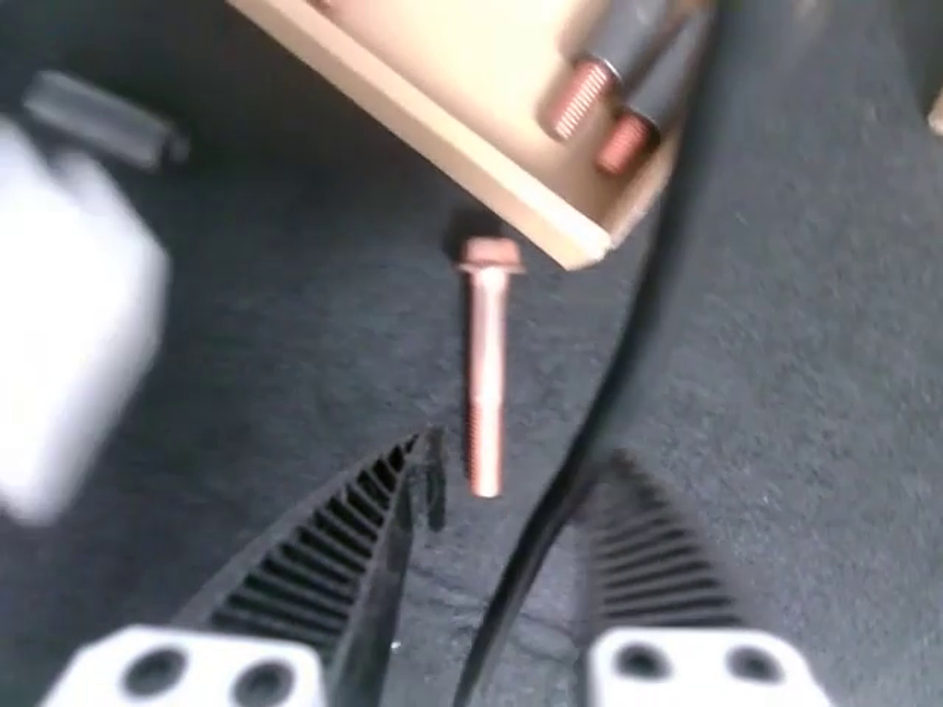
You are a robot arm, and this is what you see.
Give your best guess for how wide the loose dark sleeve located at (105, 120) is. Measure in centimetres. 1.7 cm.
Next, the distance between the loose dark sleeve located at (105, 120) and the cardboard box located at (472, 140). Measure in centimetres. 10.9 cm.
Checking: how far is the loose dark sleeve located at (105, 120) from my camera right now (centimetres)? 19.2 cm.
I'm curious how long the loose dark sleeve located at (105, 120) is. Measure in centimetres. 4.9 cm.
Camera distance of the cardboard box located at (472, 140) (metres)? 0.172 m.
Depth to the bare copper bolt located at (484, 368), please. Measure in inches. 7.5 in.
